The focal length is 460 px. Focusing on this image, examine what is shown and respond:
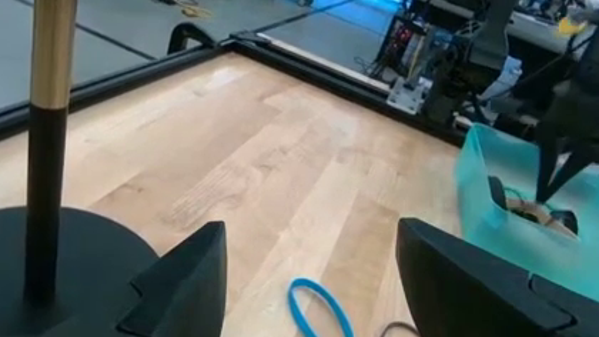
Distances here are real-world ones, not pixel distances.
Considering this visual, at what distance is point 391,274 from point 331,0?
5.087 metres

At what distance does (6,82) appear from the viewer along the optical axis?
2.111m

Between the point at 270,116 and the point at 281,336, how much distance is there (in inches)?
13.82

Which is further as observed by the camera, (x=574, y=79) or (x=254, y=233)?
(x=574, y=79)

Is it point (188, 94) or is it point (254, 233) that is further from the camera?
point (188, 94)

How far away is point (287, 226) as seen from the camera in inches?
16.52

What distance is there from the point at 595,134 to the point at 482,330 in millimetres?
474

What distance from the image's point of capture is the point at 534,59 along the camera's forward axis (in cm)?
120.5

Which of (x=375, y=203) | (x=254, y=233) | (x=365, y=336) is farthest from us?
(x=375, y=203)

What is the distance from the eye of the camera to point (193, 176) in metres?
0.437

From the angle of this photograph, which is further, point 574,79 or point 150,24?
point 150,24

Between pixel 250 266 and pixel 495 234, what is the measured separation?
0.239m

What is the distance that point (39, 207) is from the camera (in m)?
0.213

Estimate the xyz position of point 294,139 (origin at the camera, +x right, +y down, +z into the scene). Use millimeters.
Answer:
(-7, -36, 575)

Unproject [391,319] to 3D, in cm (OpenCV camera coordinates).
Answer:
(6.9, 11.5, 36.2)

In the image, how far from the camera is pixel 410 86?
0.841 m

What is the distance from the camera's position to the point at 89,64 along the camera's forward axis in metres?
2.510

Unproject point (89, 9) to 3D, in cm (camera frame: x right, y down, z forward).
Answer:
(-157.7, -119.0, 330.6)

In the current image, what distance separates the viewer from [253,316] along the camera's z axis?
318mm

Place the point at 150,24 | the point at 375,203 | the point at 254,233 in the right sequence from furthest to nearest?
the point at 150,24 → the point at 375,203 → the point at 254,233

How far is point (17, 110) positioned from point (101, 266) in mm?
216

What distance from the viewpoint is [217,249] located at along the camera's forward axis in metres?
0.090

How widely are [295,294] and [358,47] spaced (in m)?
3.928
